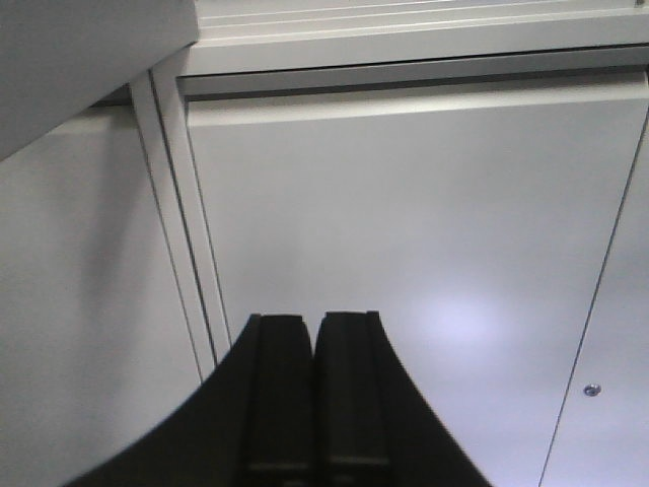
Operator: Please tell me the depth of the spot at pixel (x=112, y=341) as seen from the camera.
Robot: 61.8 centimeters
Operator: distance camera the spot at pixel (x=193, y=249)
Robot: 54.8 centimeters
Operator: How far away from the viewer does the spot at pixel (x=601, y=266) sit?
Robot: 54.4 centimeters
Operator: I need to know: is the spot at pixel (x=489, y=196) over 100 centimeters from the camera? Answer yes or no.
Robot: no
